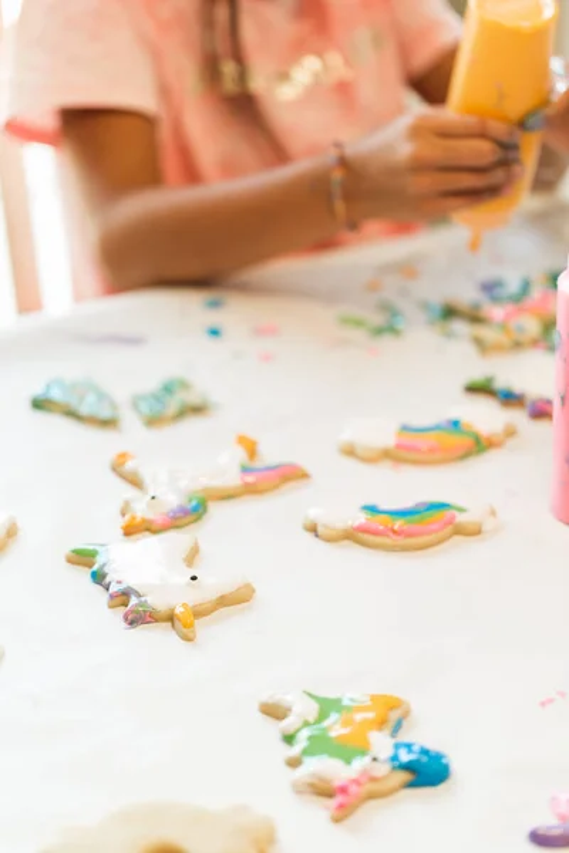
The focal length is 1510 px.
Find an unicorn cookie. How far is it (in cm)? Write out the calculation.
Position in the image: (197, 486)
Endpoints: (123, 505), (299, 465)
Size in the image = √((299 - 123)² + (505 - 465)²) = 180 px
Real size ≈ 8.4 cm
Distance = focal length · real size / size in the image = 1510 · 8.4 / 180 = 70.5 cm
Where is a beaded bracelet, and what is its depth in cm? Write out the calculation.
Position in the image: (339, 188)
Endpoints: (336, 142), (343, 228)
Size in the image = √((343 - 336)² + (228 - 142)²) = 86 px
Real size ≈ 5.2 cm
Distance = focal length · real size / size in the image = 1510 · 5.2 / 86 = 91.3 cm
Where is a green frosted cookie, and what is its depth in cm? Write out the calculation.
Position in the image: (78, 401)
Endpoints: (36, 394), (117, 411)
Size in the image = √((117 - 36)² + (411 - 394)²) = 83 px
Real size ≈ 4.3 cm
Distance = focal length · real size / size in the image = 1510 · 4.3 / 83 = 78.2 cm
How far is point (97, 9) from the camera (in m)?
0.939
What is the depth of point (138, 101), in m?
0.944
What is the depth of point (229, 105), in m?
1.036
